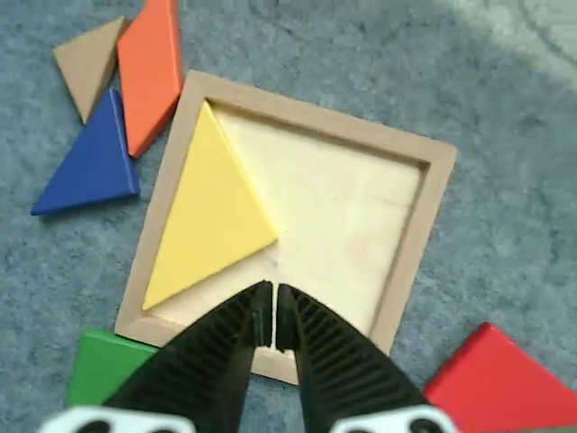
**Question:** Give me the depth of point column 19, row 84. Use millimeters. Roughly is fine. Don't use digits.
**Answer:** One hundred seventy-three millimetres

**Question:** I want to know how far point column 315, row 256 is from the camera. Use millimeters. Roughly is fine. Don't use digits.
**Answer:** One hundred seventy-six millimetres

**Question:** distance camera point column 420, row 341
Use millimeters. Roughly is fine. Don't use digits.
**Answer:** One hundred seventy-nine millimetres

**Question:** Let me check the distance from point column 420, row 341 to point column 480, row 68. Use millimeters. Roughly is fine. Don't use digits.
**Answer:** One hundred eighteen millimetres

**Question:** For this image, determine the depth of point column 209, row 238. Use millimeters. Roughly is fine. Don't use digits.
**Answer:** One hundred seventy-six millimetres

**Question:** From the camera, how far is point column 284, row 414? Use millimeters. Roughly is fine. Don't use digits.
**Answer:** One hundred eighty-two millimetres

